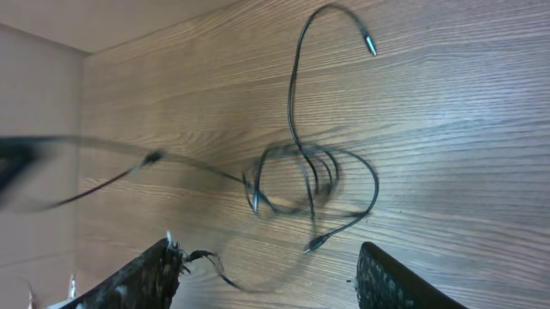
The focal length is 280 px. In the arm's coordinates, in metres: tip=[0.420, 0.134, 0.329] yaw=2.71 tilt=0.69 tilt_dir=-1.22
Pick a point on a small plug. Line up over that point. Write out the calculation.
Small plug: pixel (315, 243)
Going straight down, the gripper lands at: (396, 187)
Error right in the picture ≈ -0.120 m
Error up in the picture ≈ -0.095 m
Picture right, in the arm's axes = (cos(yaw), sin(yaw)) = (cos(2.71), sin(2.71)) = (-0.908, 0.418)
Picture up, in the arm's axes = (-sin(yaw), cos(yaw)) = (-0.418, -0.908)
Move = error right * picture right + error up * picture up = -0.120 * (-0.908, 0.418) + (-0.095) * (-0.418, -0.908) = (0.149, 0.036) m
Goal = tip + move = (0.420, 0.134) + (0.149, 0.036) = (0.569, 0.170) m
Distance to move = sqrt(0.149^2 + 0.036^2) = 0.153 m
Lined up already (within 0.02 m)? 0.153 >= 0.02, so no
